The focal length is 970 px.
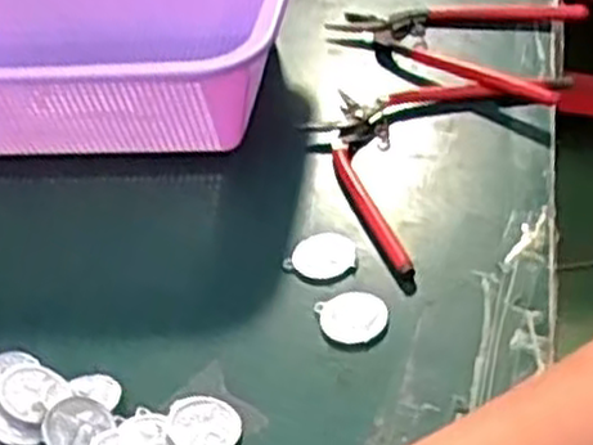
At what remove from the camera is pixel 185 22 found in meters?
0.62

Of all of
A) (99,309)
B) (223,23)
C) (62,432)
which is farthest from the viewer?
(223,23)

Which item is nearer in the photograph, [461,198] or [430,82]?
[461,198]

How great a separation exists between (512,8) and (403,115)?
121mm

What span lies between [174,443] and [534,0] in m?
0.39

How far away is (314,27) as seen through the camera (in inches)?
24.46

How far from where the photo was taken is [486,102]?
1.778ft

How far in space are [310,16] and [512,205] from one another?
21.4 cm

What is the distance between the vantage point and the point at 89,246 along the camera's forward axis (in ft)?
1.57

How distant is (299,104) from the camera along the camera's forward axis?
564 mm

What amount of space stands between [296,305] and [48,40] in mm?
306

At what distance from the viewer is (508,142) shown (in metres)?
0.51

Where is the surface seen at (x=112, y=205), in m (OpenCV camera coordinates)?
(-0.094, -0.009, 0.499)

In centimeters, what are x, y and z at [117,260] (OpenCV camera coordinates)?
(-8.7, 1.9, 47.4)

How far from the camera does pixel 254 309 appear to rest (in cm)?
44.4

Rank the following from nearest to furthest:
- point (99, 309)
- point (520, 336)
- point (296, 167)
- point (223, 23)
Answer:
point (520, 336) < point (99, 309) < point (296, 167) < point (223, 23)

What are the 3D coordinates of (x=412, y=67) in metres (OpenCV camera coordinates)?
(0.069, -0.091, 0.573)

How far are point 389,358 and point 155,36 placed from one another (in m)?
0.32

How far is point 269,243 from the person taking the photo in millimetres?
478

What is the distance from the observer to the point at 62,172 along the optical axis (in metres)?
0.53

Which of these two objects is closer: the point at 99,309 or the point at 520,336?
the point at 520,336

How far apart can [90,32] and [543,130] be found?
303 millimetres

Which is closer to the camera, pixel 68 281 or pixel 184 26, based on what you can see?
pixel 68 281
